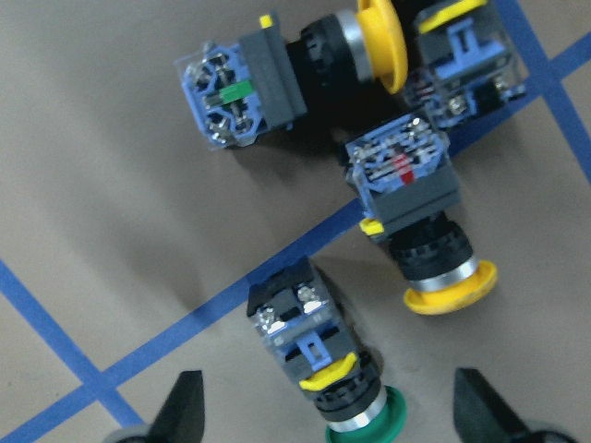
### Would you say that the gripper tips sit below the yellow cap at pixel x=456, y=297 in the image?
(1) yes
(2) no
1

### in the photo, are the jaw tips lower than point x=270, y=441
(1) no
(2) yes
1

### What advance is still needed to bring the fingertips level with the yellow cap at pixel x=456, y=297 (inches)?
0.2 inches

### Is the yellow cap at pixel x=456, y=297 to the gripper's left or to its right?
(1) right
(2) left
1

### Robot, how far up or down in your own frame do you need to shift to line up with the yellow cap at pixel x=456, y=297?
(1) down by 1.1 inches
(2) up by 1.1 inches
2

